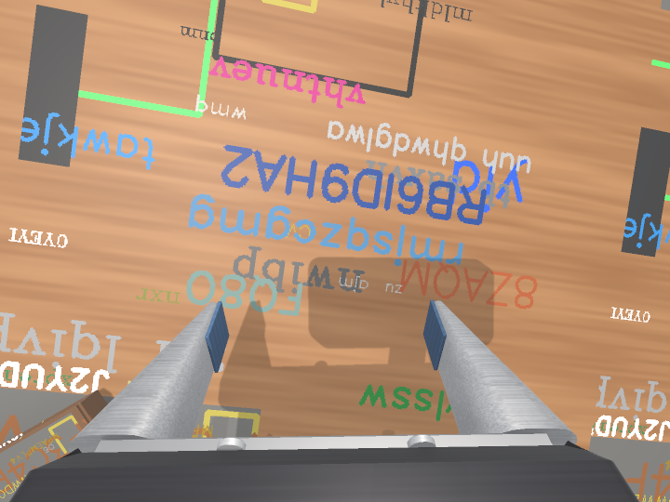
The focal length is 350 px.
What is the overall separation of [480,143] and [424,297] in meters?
0.068

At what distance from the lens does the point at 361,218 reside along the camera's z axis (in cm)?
14.3

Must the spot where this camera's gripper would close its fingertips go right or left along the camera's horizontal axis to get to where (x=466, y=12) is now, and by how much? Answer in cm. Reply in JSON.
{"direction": "right", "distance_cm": 5.7}

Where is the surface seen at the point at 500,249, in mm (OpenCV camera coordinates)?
(71, -1, 150)

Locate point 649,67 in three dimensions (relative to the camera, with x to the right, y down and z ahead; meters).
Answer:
(0.138, -0.081, 0.155)

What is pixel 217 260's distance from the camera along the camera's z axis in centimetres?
13.7

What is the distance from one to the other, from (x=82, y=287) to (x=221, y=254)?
52 mm

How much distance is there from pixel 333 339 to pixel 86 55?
0.465ft

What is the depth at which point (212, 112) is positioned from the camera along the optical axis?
134 mm

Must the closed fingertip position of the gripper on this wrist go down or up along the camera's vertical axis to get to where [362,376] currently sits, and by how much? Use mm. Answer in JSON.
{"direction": "down", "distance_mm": 30}

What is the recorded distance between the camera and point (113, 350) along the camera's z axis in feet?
0.439

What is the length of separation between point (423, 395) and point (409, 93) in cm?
12.6

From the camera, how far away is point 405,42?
0.465ft

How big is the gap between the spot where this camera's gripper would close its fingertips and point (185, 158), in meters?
0.081

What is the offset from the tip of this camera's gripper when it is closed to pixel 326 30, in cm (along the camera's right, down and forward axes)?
(-0.1, -10.8, 2.6)

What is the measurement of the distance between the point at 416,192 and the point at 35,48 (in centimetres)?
15.1

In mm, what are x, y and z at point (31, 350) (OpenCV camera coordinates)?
(-113, 37, 131)

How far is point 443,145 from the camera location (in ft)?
0.477

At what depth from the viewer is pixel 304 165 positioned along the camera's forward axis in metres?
0.139

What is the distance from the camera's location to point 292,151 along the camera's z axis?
0.454 feet

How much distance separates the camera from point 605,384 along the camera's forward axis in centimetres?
15.9

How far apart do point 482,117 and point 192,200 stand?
12.2cm
